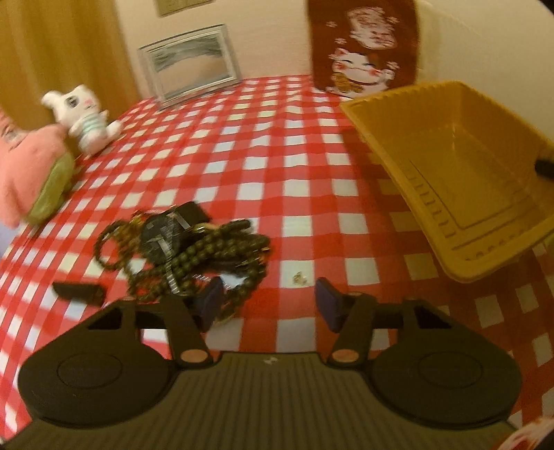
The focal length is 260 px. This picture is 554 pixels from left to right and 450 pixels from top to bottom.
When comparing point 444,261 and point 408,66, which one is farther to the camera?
point 408,66

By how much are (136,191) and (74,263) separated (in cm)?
13.0

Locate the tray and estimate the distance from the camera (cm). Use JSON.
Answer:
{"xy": [461, 180], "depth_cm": 23.5}

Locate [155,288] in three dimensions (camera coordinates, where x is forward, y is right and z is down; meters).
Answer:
(0.190, -0.093, 0.056)

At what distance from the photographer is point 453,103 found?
0.901 feet

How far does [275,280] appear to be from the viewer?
20.1 centimetres

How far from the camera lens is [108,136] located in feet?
1.43

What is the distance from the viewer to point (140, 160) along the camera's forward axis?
38.2 centimetres

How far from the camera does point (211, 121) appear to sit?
0.44 metres

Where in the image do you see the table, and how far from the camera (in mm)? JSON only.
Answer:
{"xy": [277, 145], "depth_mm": 347}

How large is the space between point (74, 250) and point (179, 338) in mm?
284

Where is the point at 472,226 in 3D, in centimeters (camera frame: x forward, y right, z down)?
(19.7, 19.9, 0.6)

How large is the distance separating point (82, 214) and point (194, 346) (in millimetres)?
349

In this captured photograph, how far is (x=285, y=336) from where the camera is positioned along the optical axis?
0.544 feet

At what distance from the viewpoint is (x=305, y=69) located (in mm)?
587

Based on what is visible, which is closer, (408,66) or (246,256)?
(246,256)

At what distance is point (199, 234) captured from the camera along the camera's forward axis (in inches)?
8.12

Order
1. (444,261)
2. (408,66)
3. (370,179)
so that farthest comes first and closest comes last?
(408,66), (370,179), (444,261)

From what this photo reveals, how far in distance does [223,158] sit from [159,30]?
534mm
